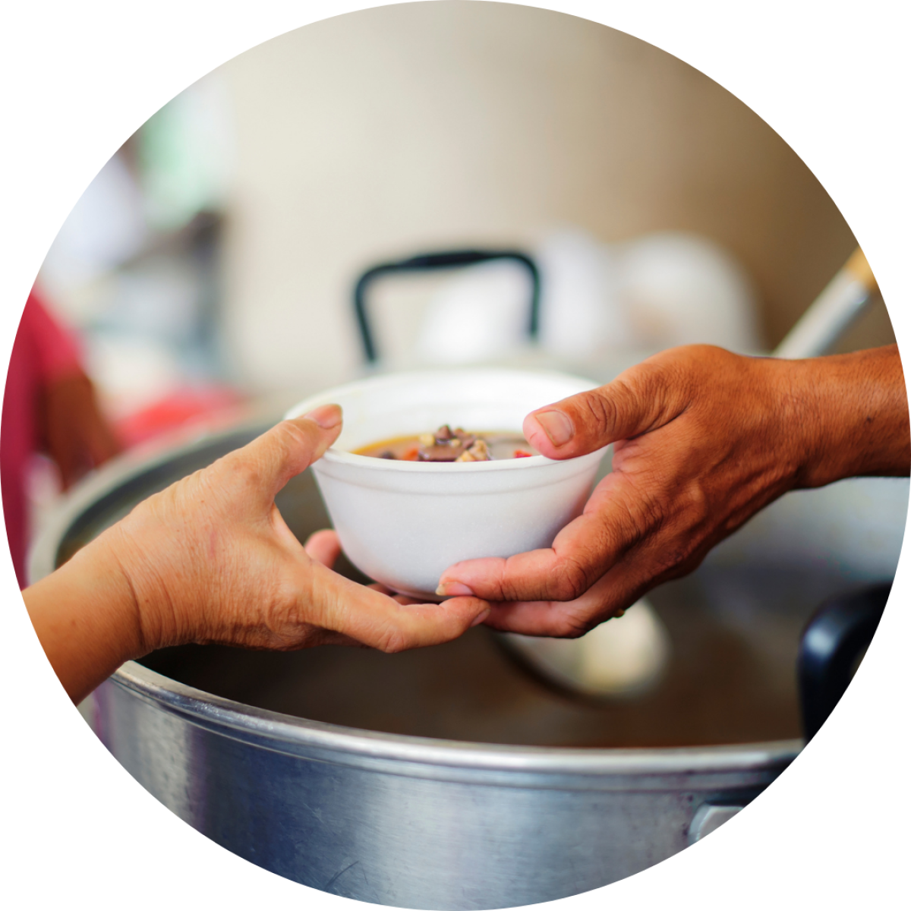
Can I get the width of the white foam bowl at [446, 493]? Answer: To fit around the white foam bowl at [446, 493], the fingers should spread 12.2 cm.
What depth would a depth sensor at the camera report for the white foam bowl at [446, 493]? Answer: Along the camera's viewing axis, the white foam bowl at [446, 493] is 42.7 cm out.
